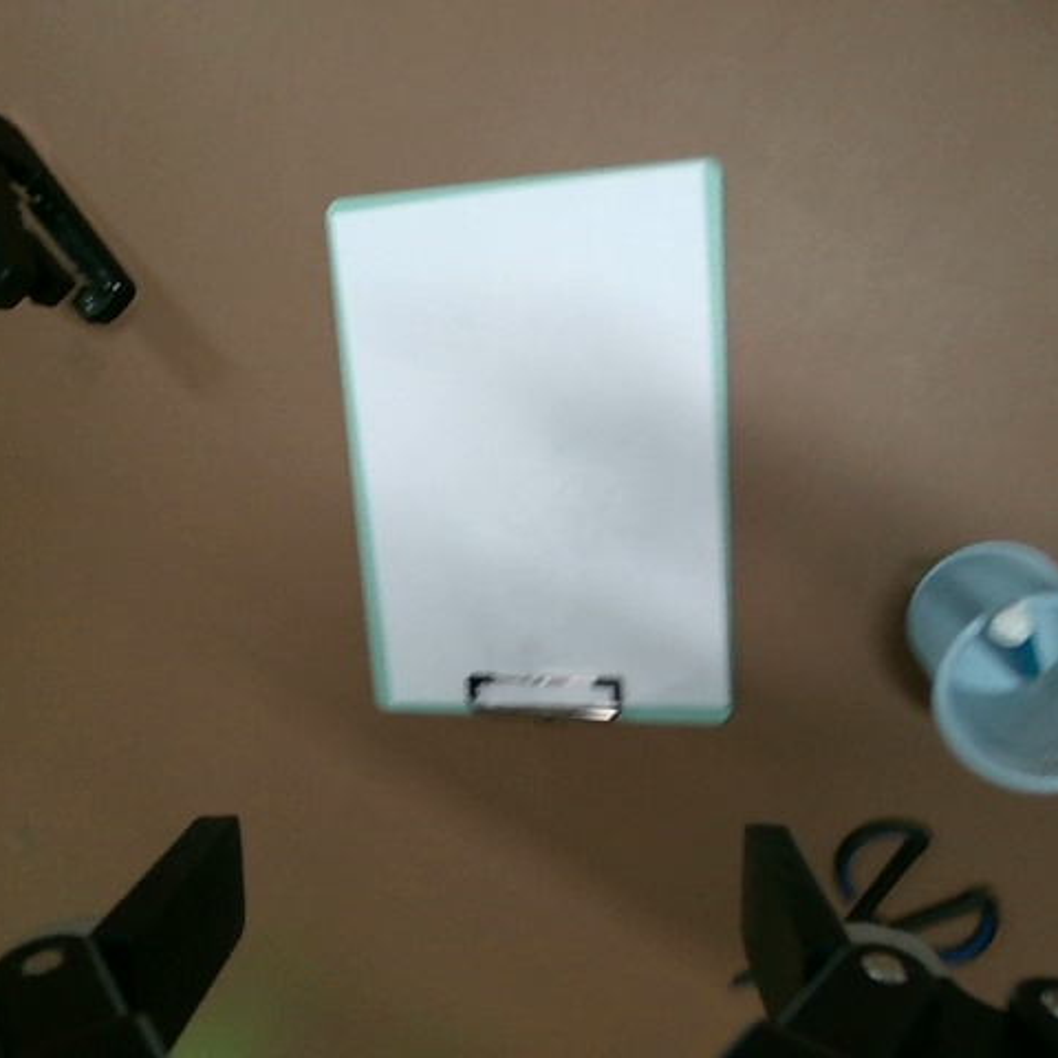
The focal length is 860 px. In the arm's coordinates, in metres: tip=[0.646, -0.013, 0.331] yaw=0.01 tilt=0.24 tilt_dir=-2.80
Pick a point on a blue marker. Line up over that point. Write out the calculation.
Blue marker: at (1012, 629)
Where the gripper would land: (665, 525)
Error right in the picture ≈ 0.151 m
Error up in the picture ≈ -0.017 m
Picture right, in the arm's axes = (cos(yaw), sin(yaw)) = (cos(0.01), sin(0.01)) = (1.000, 0.010)
Picture up, in the arm's axes = (-sin(yaw), cos(yaw)) = (-0.010, 1.000)
Move = error right × picture right + error up × picture up = 0.151 × (1.000, 0.010) + (-0.017) × (-0.010, 1.000) = (0.151, -0.015) m
New position = tip + move = (0.646, -0.013) + (0.151, -0.015) = (0.797, -0.028) m
Distance to move = √(0.151² + (-0.015)²) = 0.152 m
Lined up before moving (within 0.02 m)? 0.152 ≥ 0.02, so no
